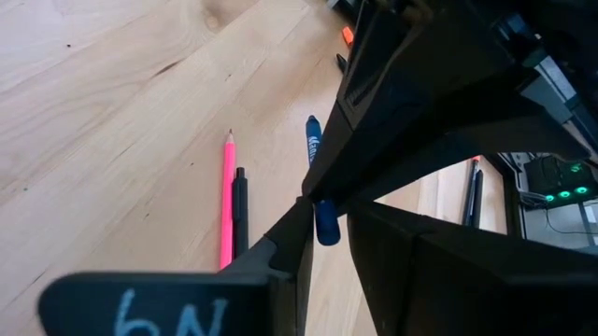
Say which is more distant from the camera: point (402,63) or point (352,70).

point (352,70)

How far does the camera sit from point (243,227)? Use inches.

8.5 inches

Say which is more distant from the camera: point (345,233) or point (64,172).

point (345,233)

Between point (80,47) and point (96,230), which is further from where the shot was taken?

point (80,47)

